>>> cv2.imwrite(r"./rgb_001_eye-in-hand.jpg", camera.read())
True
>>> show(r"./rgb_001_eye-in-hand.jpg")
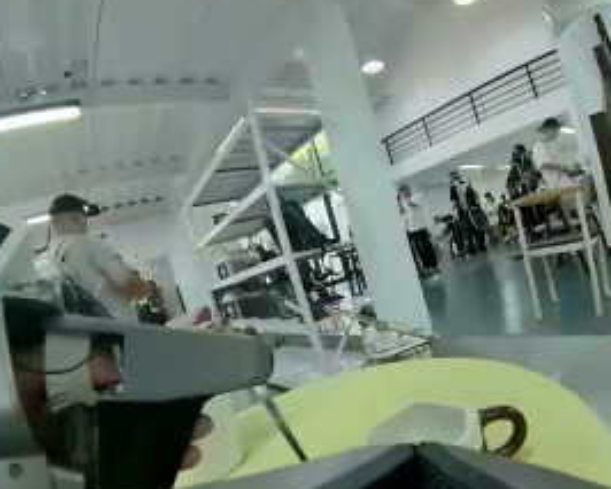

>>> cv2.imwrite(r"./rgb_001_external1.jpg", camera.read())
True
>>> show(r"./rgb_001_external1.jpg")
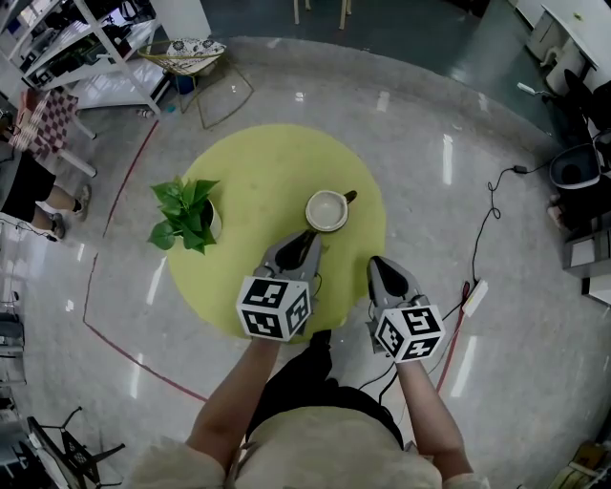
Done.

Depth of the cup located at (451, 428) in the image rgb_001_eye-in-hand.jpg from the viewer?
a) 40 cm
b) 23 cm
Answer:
b
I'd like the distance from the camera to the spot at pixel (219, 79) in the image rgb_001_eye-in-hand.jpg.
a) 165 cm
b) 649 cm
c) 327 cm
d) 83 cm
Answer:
c
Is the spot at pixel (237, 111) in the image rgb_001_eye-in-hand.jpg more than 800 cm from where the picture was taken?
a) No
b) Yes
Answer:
a
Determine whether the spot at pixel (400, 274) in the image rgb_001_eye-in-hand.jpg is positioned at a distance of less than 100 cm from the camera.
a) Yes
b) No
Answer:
b
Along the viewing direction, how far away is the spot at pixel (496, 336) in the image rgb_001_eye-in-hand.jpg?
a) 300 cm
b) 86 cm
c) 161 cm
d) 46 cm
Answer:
c
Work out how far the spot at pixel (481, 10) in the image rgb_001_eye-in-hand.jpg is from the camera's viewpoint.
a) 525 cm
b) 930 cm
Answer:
a
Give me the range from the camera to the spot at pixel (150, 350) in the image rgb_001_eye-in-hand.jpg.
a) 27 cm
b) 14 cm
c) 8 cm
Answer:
b
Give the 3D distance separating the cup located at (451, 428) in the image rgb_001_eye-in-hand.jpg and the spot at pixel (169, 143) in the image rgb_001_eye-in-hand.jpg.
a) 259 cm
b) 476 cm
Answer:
b
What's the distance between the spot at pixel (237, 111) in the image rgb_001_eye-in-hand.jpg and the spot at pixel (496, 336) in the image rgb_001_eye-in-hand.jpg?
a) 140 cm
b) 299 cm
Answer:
b
